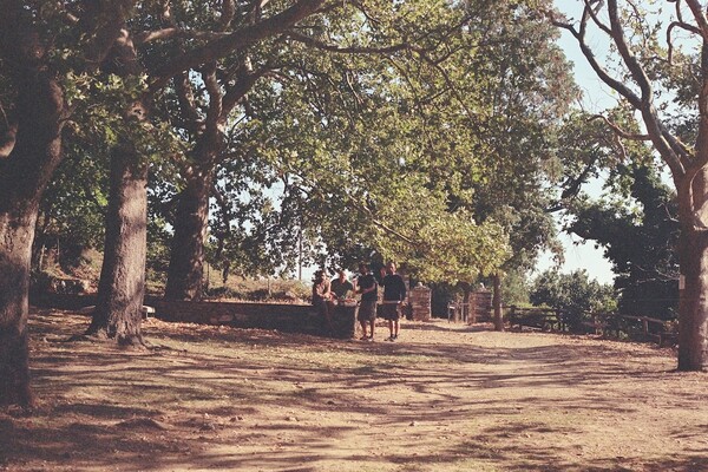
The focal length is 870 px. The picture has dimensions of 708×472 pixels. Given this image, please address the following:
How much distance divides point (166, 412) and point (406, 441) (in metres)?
2.58

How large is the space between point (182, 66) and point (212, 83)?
6477mm

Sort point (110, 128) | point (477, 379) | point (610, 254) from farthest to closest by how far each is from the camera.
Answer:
point (610, 254)
point (477, 379)
point (110, 128)

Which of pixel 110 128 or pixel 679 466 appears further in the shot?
pixel 110 128

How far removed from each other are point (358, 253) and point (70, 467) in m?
23.4

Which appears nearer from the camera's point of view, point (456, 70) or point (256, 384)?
point (256, 384)

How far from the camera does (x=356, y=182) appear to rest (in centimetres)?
1848

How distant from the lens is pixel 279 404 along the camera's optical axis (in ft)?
34.6

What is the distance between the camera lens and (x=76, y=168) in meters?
20.3

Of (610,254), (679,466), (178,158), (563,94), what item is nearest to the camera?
(679,466)

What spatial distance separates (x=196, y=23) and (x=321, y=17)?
3.66 meters

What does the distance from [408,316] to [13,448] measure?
32.0 m

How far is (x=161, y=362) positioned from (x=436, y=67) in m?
6.80

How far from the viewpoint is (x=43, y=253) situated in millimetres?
27375

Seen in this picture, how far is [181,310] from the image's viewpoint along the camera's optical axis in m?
21.3

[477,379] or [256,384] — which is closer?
[256,384]

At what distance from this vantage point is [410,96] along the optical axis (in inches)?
695

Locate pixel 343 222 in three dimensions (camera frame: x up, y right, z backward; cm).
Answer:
(32, -23, -2019)

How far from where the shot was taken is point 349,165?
18062 millimetres

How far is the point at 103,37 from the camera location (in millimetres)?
11070

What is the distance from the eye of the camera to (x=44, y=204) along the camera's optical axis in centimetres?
2244

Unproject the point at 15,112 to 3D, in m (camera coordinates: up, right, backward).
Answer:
(1.28, -3.51, -9.04)

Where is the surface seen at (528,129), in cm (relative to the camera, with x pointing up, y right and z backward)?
(167, 272, -1360)
